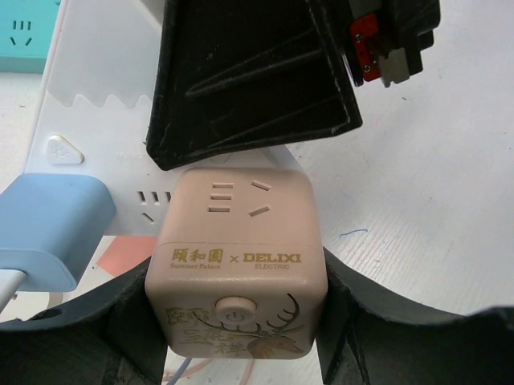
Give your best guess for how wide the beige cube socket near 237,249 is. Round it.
0.05 m
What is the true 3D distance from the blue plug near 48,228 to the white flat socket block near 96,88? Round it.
0.05 m
